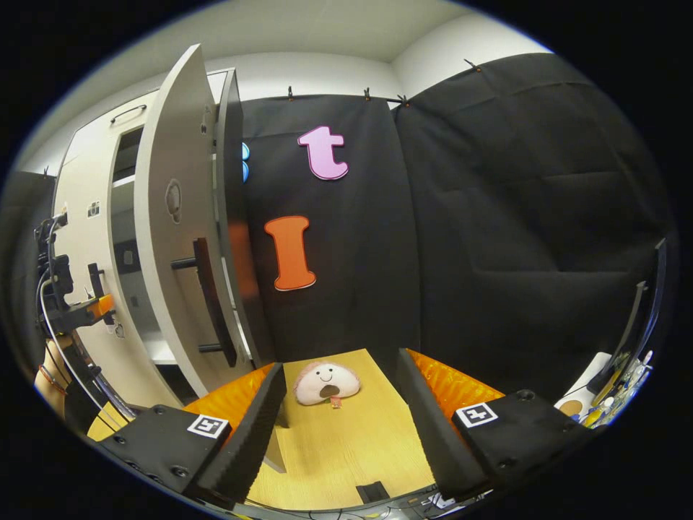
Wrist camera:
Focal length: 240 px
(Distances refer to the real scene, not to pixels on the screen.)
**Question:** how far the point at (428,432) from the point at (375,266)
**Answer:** 0.986 m

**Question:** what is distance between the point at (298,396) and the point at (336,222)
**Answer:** 0.788 m

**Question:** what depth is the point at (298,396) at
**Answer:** 0.632 m

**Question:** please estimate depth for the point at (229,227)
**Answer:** 0.390 m

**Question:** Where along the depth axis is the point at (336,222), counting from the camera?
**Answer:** 0.980 m

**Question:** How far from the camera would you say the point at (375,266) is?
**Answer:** 1.048 m

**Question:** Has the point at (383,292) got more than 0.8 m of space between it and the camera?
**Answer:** yes

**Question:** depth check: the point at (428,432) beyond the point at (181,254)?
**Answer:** no

